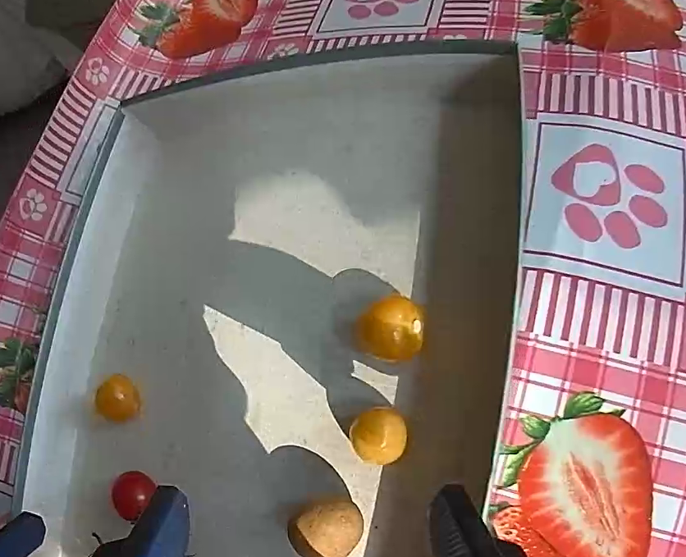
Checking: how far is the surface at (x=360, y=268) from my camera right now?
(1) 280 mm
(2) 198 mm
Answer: 2
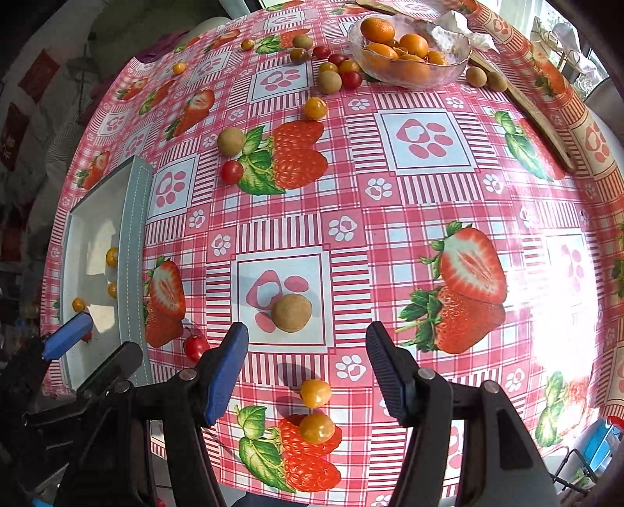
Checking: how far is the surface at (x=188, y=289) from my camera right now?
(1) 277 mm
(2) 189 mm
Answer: 2
